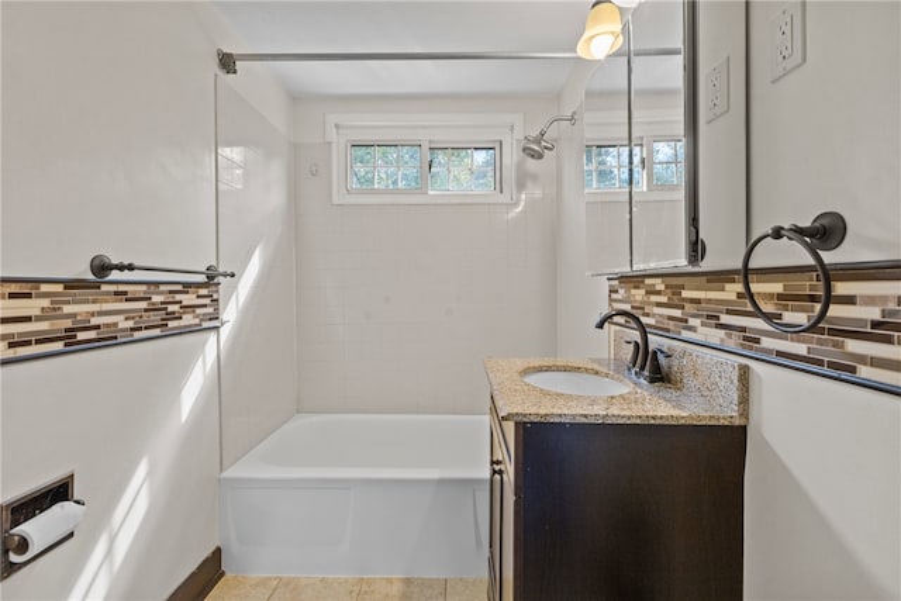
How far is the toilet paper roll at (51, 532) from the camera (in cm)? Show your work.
Edge pixels: (7, 554), (86, 508)
Physical size ≈ 22.0 cm
Apparent size = √((86 - 7)² + (554 - 508)²) = 91 px
Focal length ≈ 470 px
Distance from the camera = focal length · physical size / apparent size = 470 · 22.0 / 91 = 113.6 cm
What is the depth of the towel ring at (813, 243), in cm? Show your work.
Edge pixels: (794, 223), (794, 334)
Physical size ≈ 17.9 cm
Apparent size = 334 - 223 = 111 px
Distance from the camera = focal length · physical size / apparent size = 470 · 17.9 / 111 = 75.8 cm
